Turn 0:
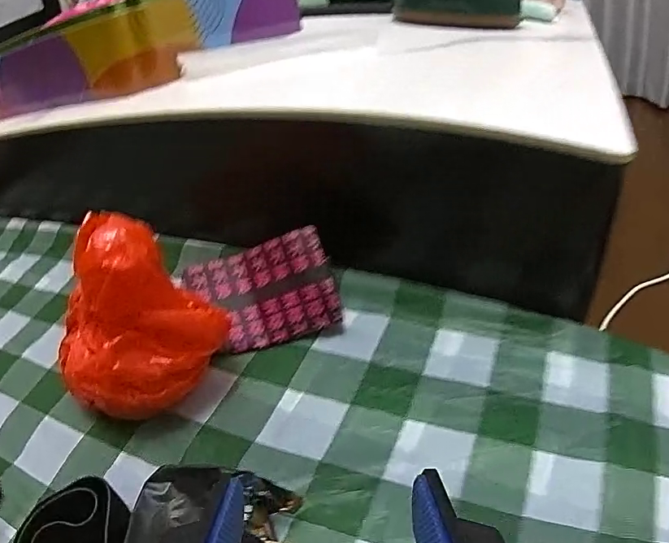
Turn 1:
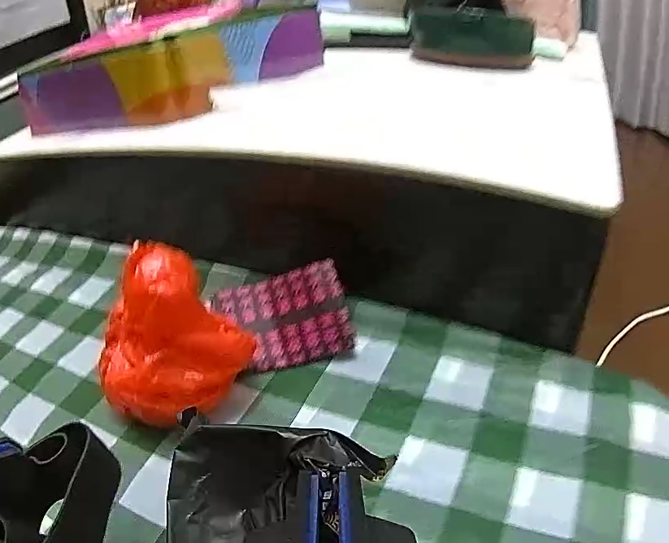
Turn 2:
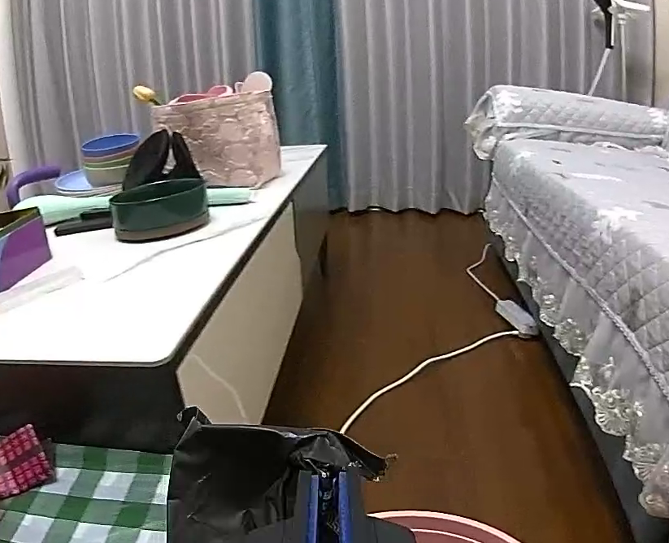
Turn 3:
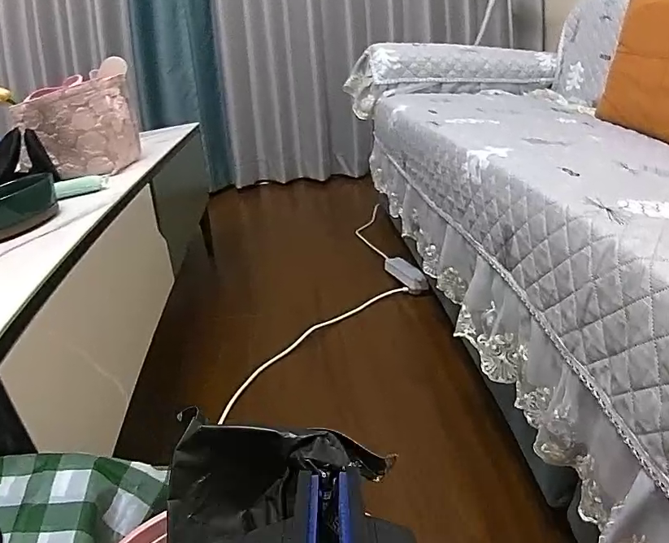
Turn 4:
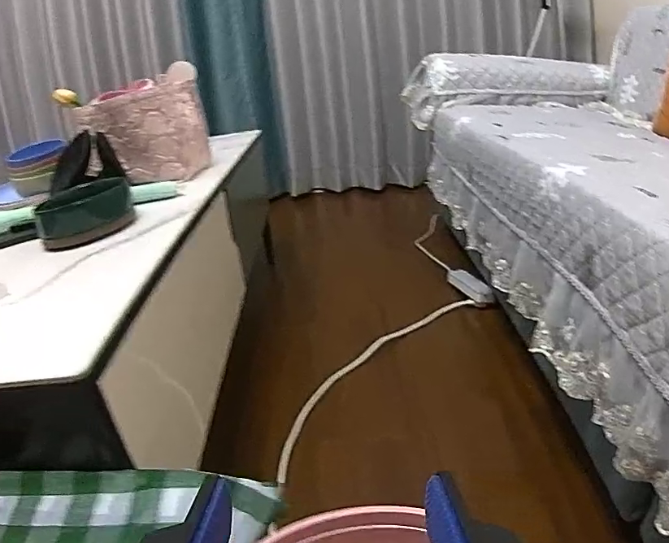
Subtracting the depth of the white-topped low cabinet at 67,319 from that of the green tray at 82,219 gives 193 mm.
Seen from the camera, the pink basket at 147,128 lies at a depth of 794 mm.
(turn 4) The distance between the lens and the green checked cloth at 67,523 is 302 mm.
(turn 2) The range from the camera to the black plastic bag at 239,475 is 124 mm.
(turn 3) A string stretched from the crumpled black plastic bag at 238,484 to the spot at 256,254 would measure 1398 mm.
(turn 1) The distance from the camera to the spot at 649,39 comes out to 1506 mm.
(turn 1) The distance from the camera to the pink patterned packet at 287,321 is 282 mm.
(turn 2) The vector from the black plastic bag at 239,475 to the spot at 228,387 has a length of 398 mm.
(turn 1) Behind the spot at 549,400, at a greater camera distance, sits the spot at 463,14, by 262 mm.
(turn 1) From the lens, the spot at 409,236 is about 274 mm away.
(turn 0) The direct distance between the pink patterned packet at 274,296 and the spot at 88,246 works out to 103 mm.
